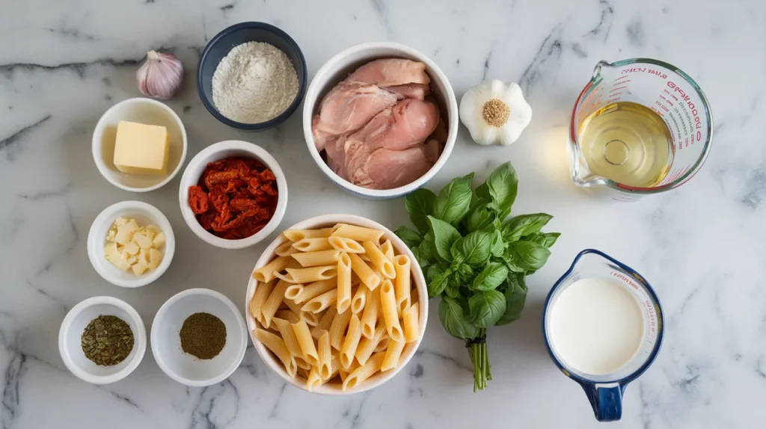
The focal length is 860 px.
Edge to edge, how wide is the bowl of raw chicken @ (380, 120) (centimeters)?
14.0 cm
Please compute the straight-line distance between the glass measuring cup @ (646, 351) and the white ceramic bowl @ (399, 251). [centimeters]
24.9 cm
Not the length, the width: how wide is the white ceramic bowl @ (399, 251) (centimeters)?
15.6 cm
